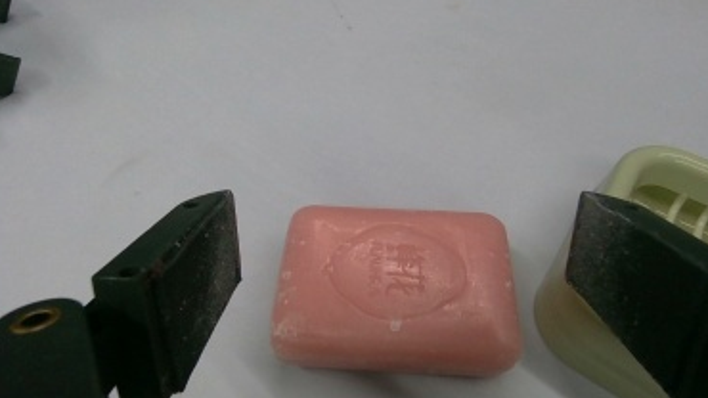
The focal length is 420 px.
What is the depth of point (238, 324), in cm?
15.3
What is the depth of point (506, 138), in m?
0.205
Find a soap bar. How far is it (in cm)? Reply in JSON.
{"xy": [395, 299], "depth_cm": 12.8}
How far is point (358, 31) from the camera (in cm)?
25.5
